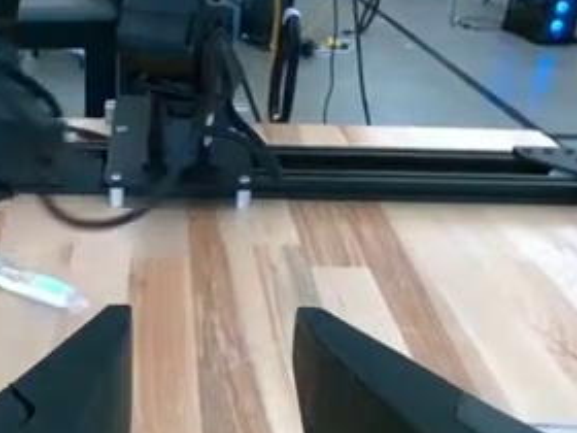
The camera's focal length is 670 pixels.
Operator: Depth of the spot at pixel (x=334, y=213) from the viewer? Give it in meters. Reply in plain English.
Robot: The estimated depth of the spot at pixel (x=334, y=213) from the camera is 0.584 m.
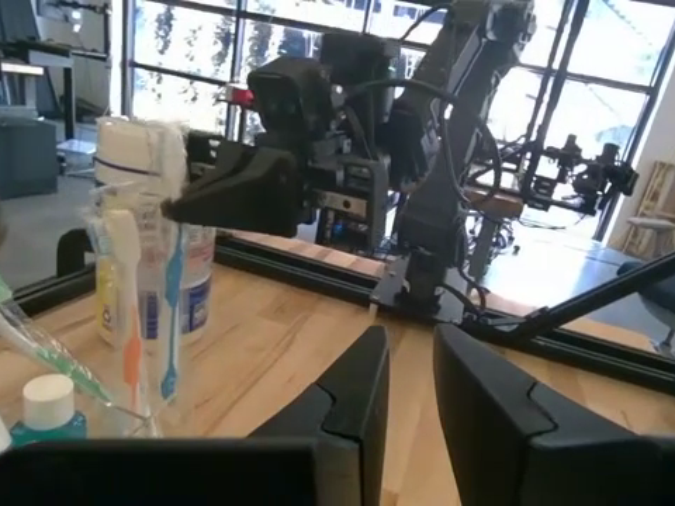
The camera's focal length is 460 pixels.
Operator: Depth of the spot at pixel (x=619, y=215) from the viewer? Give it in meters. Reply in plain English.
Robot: The estimated depth of the spot at pixel (x=619, y=215) from the camera is 4.175 m.
